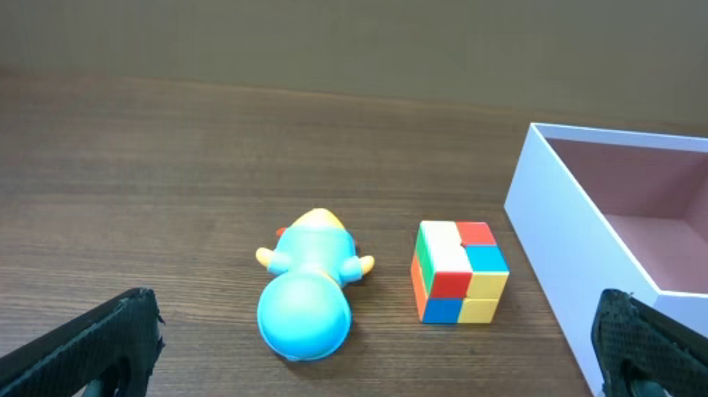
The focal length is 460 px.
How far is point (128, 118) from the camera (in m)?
0.498
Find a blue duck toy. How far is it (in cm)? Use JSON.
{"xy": [304, 304], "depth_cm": 25.0}
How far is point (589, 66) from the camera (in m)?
0.624
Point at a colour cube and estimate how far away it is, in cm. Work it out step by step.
Pixel: (462, 269)
Endpoints: (460, 222), (460, 322)
Size in the image = 322 − 222 = 100 px
Physical size ≈ 6.6 cm
Depth = focal length × physical size / size in the image = 460 × 6.6 / 100 = 30.4 cm
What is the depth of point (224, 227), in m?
0.362
